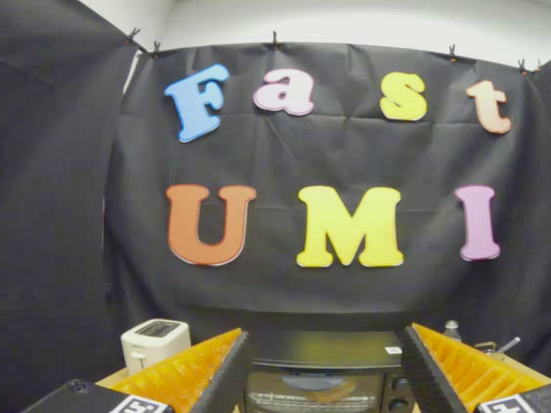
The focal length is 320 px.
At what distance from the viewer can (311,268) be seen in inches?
38.19

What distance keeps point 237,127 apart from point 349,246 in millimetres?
617

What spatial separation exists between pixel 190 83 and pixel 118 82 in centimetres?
30.4

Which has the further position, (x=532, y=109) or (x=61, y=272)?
(x=532, y=109)

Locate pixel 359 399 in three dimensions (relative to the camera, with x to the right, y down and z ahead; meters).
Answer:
(0.134, 0.400, 0.462)

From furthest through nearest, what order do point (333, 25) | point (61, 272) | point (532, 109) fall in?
1. point (333, 25)
2. point (532, 109)
3. point (61, 272)

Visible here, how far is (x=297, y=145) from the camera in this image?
1.09 metres

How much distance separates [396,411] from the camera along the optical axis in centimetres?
44.6

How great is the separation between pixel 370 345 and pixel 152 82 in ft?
4.35

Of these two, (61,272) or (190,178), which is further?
(190,178)

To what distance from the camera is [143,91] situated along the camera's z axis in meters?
1.17

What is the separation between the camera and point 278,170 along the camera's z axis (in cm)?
107.4

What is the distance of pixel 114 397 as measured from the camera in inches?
2.95

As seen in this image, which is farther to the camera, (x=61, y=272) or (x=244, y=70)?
(x=244, y=70)

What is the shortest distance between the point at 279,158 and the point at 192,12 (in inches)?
51.34

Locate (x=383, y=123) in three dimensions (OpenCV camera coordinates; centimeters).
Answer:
(38.3, -35.0, 108.7)

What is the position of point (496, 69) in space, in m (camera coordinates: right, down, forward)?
(0.989, -0.751, 1.097)

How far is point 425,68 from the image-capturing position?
114.1 centimetres

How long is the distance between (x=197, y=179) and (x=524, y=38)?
1.85m

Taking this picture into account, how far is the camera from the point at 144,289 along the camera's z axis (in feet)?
3.30

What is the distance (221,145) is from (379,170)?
1.839 feet

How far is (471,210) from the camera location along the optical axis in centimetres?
93.7

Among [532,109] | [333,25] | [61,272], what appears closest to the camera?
[61,272]
